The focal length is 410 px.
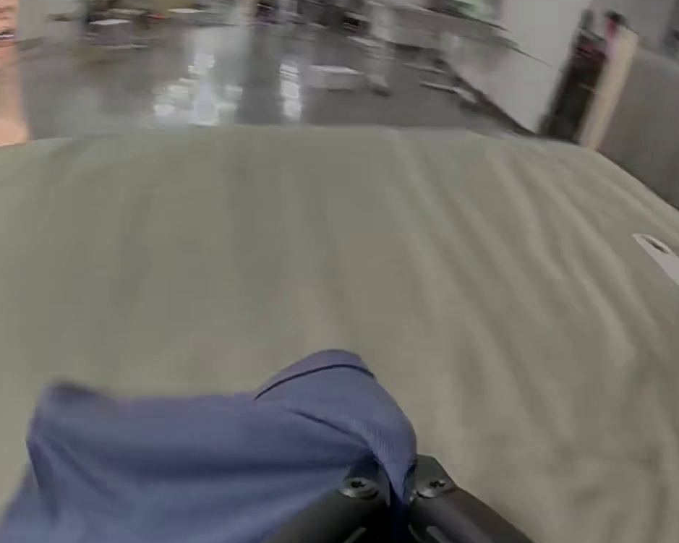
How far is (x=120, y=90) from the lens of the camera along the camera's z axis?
116.76 inches

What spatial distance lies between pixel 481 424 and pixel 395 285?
0.19 metres

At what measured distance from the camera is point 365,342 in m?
0.39

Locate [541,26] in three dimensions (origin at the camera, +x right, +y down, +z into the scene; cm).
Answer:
(137.2, -177.4, 235.6)

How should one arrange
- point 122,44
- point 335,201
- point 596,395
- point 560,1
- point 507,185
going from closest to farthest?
point 596,395, point 335,201, point 507,185, point 560,1, point 122,44

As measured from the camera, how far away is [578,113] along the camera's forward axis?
325.5 cm

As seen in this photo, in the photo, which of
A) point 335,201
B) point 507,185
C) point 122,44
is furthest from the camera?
point 122,44

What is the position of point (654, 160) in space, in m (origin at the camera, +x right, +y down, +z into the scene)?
(0.764, -0.285, 0.789)

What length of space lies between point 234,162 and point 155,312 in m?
0.37

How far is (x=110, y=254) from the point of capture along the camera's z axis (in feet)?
1.48

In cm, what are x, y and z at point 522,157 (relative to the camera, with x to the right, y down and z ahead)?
(41.6, -26.9, 86.4)

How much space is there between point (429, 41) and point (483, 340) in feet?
16.27

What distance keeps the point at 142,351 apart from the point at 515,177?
28.23 inches

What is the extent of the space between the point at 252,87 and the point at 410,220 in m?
2.96

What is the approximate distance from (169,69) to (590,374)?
4.26 metres

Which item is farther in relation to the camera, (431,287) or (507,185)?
(507,185)

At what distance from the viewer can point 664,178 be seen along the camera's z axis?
0.76 metres

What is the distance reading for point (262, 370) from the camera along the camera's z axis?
348mm

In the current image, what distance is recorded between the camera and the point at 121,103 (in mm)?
2693

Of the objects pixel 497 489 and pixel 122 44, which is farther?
pixel 122 44

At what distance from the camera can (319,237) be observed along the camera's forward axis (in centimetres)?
51.9

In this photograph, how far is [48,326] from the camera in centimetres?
35.3

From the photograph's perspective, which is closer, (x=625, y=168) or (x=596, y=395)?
(x=596, y=395)
